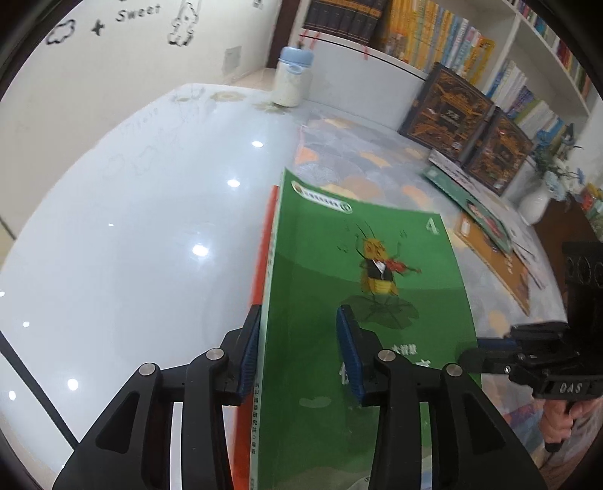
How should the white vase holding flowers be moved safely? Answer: Grip it gently around its body and keep it upright so the flowers don't fall out and it doesn't tip over.
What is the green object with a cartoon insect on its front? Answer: It is a book with a green cover.
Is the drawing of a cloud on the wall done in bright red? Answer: No, the cloud drawing on the wall is done in black outline.
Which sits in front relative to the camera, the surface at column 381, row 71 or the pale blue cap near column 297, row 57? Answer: The pale blue cap near column 297, row 57
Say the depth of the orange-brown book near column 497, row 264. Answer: 28.7 cm
